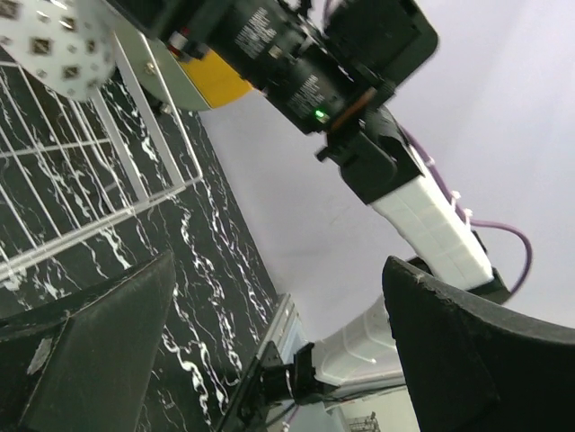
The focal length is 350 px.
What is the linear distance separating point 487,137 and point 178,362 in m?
0.696

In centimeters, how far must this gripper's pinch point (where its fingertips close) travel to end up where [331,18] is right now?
17.6

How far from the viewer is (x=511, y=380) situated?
65 mm

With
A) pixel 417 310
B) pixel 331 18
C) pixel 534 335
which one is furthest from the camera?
pixel 331 18

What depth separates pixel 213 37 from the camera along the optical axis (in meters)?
0.245

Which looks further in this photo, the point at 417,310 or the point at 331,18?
the point at 331,18

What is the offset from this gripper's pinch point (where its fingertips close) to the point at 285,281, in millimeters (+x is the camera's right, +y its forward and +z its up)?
(12, 760, -142)

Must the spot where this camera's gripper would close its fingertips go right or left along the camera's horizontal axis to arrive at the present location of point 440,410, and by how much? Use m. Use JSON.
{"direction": "right", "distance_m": 0.045}

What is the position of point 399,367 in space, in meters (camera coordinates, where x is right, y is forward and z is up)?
(0.306, 0.907, -0.386)

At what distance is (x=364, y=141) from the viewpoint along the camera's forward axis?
0.880ft

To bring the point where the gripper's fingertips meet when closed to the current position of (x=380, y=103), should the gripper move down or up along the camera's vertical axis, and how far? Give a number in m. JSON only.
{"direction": "up", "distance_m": 0.105}

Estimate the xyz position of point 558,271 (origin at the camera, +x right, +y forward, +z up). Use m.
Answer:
(0.591, 0.742, -0.113)

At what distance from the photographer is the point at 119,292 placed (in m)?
0.101

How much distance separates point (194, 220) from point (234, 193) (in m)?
0.210

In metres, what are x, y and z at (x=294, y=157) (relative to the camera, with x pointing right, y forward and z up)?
(0.030, 0.809, 0.138)

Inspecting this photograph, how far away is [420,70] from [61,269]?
69.3 cm

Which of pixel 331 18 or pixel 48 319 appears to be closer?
pixel 48 319

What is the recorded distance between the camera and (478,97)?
683mm

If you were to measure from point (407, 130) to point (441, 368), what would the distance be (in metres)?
0.711

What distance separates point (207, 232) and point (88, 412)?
57.7 cm

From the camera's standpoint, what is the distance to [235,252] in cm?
73.7

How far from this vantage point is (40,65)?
0.220m

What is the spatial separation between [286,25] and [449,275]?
0.295 m

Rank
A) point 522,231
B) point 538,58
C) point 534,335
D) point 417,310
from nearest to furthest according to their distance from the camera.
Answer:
point 534,335
point 417,310
point 538,58
point 522,231

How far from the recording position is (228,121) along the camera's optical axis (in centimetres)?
81.9

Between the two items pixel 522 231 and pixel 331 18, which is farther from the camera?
pixel 522 231

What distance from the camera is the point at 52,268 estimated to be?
0.354m
